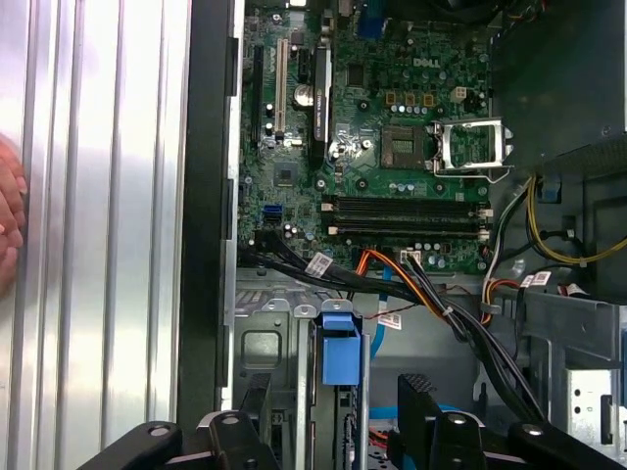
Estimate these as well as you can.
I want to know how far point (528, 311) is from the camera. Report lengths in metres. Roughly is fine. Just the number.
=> 0.31
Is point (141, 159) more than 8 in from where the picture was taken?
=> Yes
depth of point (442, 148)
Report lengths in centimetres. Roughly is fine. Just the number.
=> 36
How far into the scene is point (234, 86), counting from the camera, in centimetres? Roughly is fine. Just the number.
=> 21
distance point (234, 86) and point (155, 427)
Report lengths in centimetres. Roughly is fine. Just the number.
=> 17
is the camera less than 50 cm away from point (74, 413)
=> Yes
